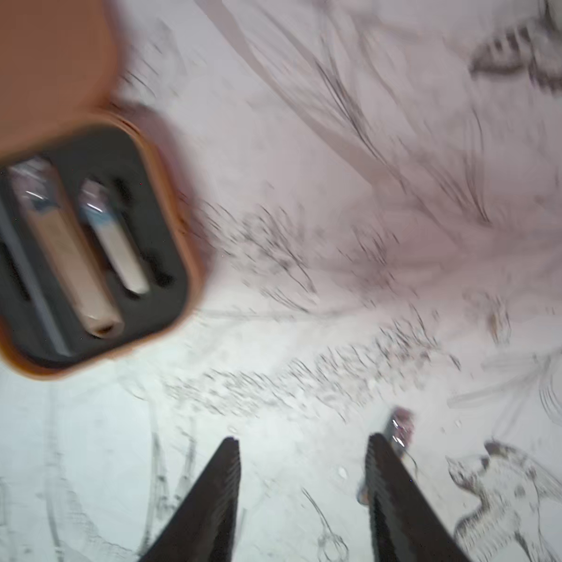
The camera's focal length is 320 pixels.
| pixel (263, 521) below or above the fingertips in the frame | Below. |
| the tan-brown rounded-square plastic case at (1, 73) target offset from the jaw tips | Left by 15.7 centimeters; up by 10.2 centimeters; forward by 12.3 centimeters. |
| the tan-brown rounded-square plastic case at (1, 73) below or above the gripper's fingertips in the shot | Above. |
